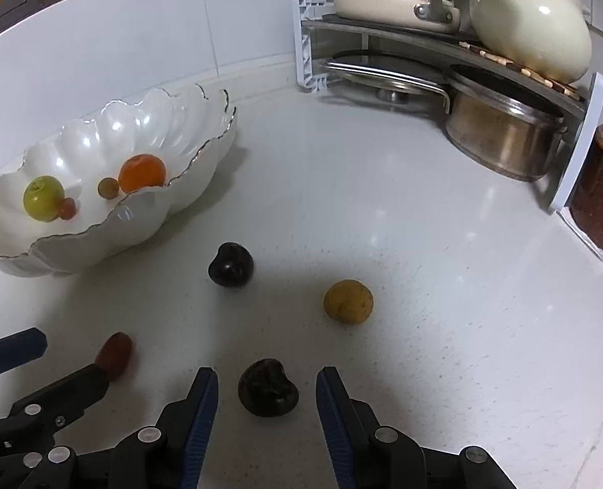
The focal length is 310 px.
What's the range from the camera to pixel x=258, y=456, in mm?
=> Approx. 125 millimeters.
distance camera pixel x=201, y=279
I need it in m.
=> Approx. 0.203 meters.
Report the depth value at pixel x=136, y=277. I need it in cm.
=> Approx. 20.6 centimeters.
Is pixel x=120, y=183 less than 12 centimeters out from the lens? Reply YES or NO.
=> NO.
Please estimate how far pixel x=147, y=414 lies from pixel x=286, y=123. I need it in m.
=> Approx. 0.352 meters.
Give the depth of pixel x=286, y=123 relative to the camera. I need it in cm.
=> Approx. 38.0 centimeters.
